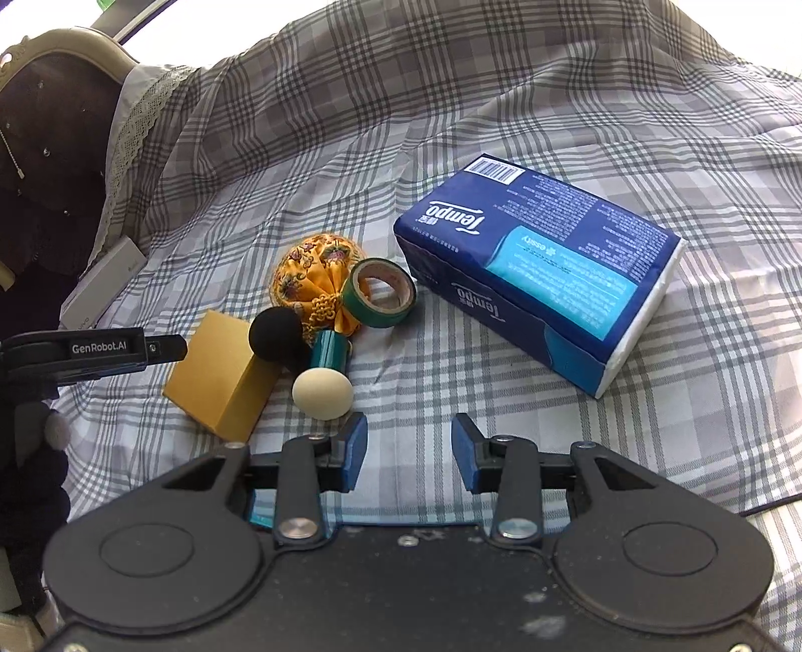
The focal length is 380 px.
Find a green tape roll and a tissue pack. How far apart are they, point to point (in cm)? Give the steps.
Green tape roll: pixel (374, 315), depth ≈ 25.0 cm
Tissue pack: pixel (552, 266), depth ≈ 18.5 cm
Offset in the image plane ≈ 10.1 cm
Depth offset = 25.0 − 18.5 = 6.5 cm
Distance = √(offset in the image plane² + depth offset²) = √(10.1² + 6.5²) = 12.0 cm
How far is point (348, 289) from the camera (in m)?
0.249
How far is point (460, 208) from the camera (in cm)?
22.5
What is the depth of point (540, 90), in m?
0.364
